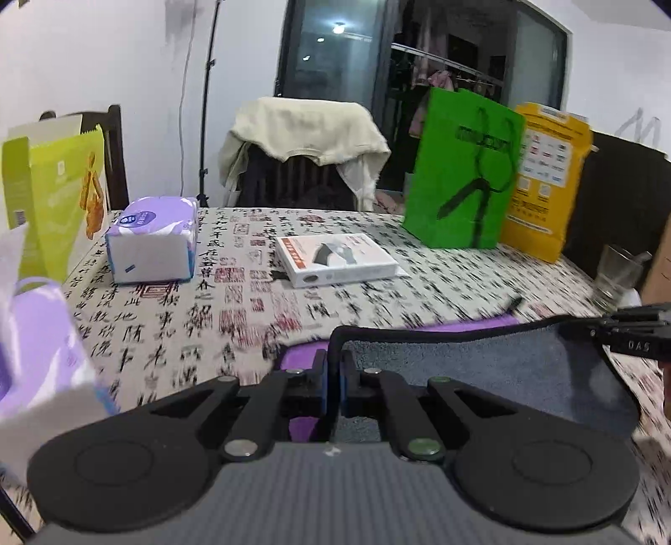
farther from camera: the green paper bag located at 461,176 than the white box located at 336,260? Yes
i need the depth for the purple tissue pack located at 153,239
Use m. 0.284 metres
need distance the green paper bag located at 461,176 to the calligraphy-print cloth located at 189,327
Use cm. 44.8 centimetres
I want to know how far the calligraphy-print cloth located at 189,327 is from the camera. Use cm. 26.0 centimetres
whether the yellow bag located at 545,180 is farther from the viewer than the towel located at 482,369 Yes
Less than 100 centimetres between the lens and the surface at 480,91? No
